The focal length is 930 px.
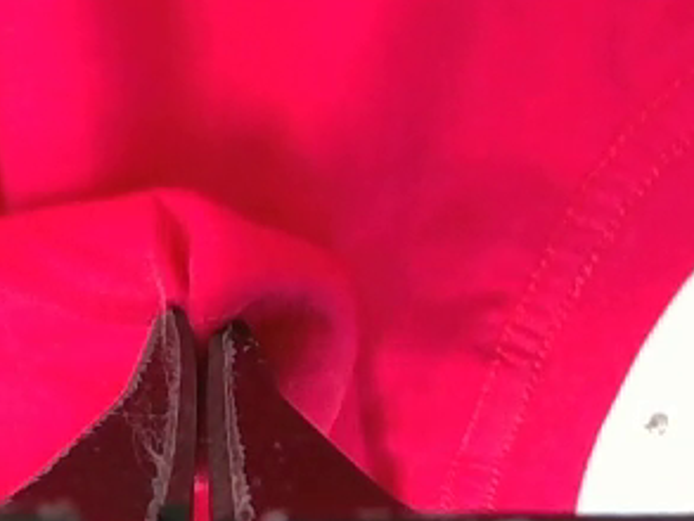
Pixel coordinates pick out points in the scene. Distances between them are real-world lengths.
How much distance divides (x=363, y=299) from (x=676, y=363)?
0.196 ft

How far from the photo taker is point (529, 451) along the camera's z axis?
184 mm

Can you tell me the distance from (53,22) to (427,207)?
7.2cm

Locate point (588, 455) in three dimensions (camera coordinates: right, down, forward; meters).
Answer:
(0.046, 0.037, 0.187)

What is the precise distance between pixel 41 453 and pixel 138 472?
9.6cm

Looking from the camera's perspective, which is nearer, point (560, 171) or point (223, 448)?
point (223, 448)

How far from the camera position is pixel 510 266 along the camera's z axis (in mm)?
173

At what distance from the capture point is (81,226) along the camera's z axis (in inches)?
5.92

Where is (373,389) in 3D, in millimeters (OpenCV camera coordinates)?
(4, 24, 180)

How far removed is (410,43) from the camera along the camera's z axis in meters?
0.155

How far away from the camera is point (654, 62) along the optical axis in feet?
0.522

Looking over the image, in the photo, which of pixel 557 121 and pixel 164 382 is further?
pixel 557 121

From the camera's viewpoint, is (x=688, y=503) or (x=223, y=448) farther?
(x=688, y=503)

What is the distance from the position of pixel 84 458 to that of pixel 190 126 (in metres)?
0.080

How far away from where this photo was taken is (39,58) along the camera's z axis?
0.478ft

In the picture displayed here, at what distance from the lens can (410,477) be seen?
0.185 metres

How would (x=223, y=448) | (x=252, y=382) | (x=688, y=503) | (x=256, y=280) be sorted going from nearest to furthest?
(x=223, y=448) → (x=252, y=382) → (x=256, y=280) → (x=688, y=503)

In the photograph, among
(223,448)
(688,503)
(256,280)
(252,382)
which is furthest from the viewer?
(688,503)

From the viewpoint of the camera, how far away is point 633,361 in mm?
180

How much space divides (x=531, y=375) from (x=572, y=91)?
0.053 meters

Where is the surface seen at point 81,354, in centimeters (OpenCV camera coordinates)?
(-4.7, 1.7, 16.0)

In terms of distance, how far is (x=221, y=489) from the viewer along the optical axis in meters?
0.084

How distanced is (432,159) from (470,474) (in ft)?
0.206
